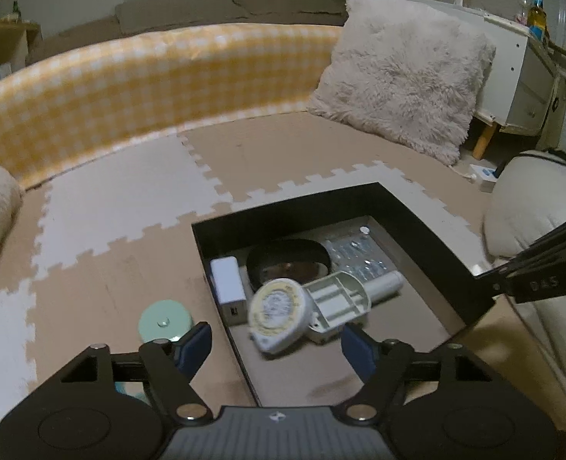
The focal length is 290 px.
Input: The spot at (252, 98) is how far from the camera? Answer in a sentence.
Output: The spot at (252, 98) sits 23.5 in from the camera.
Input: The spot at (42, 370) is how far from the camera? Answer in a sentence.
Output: The spot at (42, 370) sits 6.9 in from the camera.
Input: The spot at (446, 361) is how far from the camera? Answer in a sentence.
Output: The spot at (446, 361) sits 3.0 in from the camera.
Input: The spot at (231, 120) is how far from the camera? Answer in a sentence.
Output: The spot at (231, 120) sits 23.7 in from the camera.
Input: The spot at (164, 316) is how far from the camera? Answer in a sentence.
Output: The spot at (164, 316) sits 8.8 in from the camera.
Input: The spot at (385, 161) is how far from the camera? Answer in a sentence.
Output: The spot at (385, 161) sits 19.4 in from the camera.
